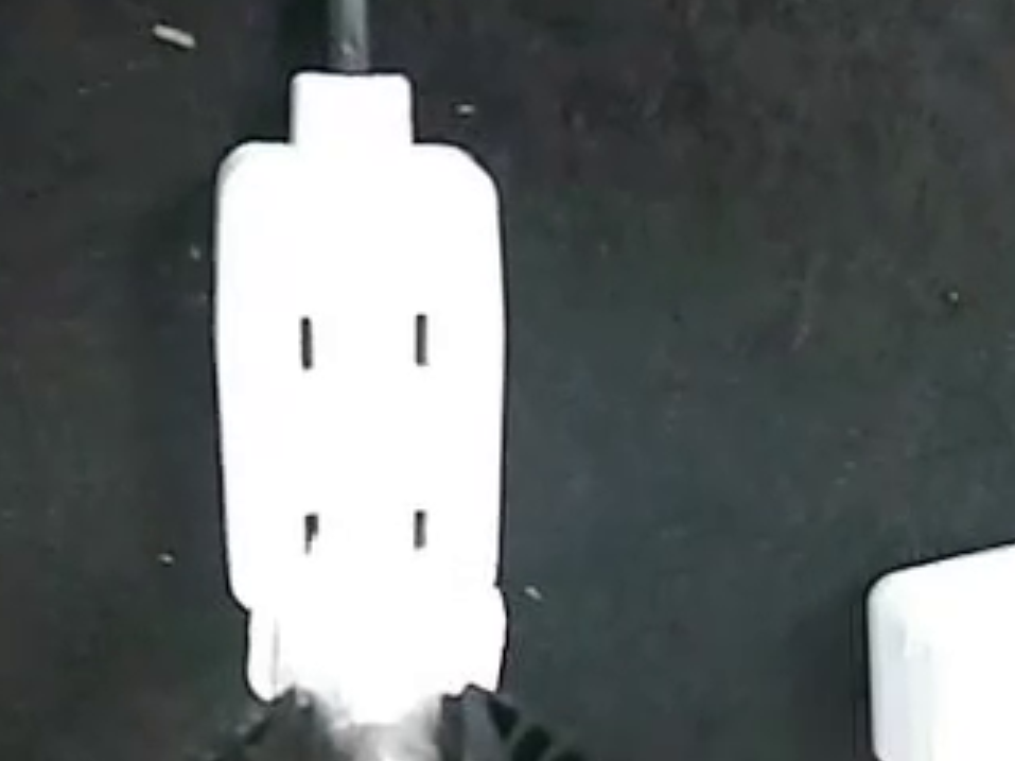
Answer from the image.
width across the white rectangular plastic socket block seen at (361, 288) ... 1.2 in.
